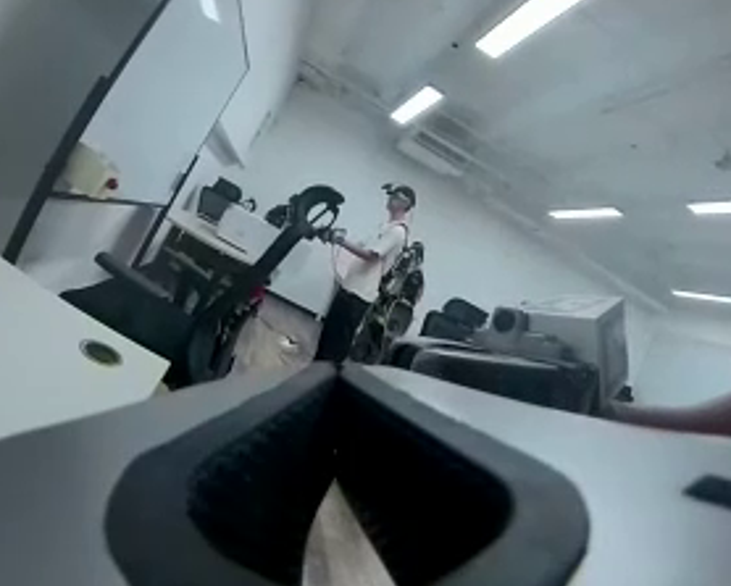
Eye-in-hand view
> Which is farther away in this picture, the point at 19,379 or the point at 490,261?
The point at 490,261.
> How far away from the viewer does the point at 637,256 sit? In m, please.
Approximately 5.59 meters.
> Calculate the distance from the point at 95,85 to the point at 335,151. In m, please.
Approximately 4.25 meters.
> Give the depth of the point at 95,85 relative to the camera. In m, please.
Approximately 0.72 meters.
